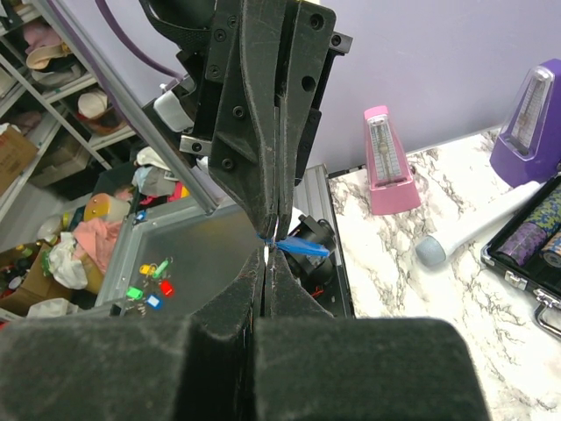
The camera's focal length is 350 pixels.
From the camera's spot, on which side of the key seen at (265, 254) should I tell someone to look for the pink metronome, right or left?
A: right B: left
A: right

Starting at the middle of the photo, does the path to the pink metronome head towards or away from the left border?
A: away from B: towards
A: away from

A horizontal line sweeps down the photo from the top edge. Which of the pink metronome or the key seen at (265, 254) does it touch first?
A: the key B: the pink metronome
B: the pink metronome

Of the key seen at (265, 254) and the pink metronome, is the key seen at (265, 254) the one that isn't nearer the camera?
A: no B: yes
A: no

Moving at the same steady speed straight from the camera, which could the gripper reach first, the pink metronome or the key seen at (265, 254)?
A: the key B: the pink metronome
A: the key

